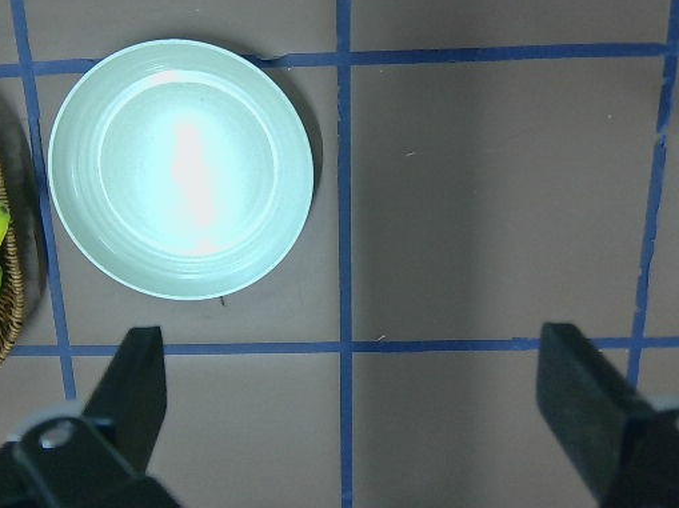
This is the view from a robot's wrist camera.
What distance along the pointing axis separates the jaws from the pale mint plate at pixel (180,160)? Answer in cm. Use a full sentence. The approach-axis offset between the TCP and the pale mint plate at pixel (180,160) is 31.8 cm.
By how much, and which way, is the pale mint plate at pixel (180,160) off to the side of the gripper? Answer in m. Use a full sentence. The off-center distance of the pale mint plate at pixel (180,160) from the gripper centerline is 0.114 m left.
